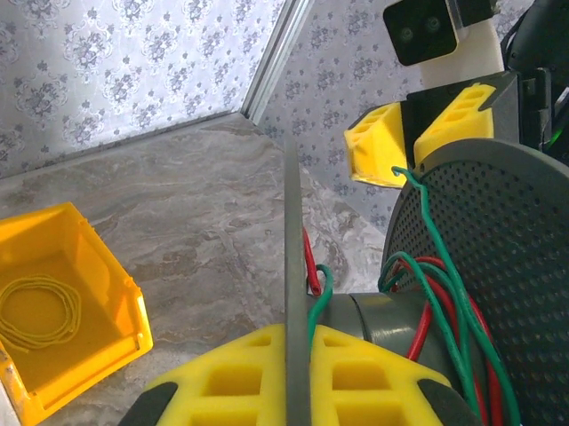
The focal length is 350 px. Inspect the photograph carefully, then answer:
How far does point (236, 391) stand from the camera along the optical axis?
7.3 centimetres

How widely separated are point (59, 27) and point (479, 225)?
489mm

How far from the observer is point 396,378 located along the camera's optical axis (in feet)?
0.211

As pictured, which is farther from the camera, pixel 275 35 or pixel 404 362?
pixel 275 35

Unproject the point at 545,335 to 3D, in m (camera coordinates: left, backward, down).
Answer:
(-0.066, -0.088, 0.031)

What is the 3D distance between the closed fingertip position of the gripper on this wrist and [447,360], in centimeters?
5.2

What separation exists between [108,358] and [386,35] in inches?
27.31

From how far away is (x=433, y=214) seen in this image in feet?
0.472

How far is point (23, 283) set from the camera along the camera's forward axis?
0.374 metres

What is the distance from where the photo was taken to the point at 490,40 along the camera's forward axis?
20.8 centimetres

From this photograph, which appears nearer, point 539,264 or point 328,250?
point 539,264

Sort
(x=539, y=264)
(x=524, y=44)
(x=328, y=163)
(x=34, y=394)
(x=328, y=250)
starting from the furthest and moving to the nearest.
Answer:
(x=328, y=163) > (x=328, y=250) > (x=34, y=394) > (x=524, y=44) > (x=539, y=264)

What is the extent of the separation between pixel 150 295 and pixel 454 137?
1.304 feet

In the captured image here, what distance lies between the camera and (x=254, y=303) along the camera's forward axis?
497 mm

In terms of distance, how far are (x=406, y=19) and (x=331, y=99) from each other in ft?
1.889

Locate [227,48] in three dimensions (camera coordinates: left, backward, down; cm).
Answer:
(11.9, -66.7, -31.8)

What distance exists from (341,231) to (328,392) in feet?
2.114

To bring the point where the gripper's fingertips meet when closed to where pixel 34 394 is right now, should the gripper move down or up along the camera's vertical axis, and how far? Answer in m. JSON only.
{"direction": "down", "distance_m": 0.116}

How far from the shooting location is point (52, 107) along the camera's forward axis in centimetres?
46.3

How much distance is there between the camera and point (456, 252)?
12.9 centimetres

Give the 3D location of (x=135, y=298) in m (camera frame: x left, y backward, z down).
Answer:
(0.154, -0.349, 0.086)

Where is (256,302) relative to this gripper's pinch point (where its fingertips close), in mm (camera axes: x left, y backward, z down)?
(48, -406, 92)

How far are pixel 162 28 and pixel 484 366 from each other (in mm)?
578

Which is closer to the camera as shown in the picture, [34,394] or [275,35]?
[34,394]

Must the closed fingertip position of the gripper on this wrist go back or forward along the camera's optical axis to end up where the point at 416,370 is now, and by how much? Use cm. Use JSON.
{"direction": "back", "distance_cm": 2.6}

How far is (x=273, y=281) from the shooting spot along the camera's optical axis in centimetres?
53.8

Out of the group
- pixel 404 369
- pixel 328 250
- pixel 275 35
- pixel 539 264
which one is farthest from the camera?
pixel 275 35
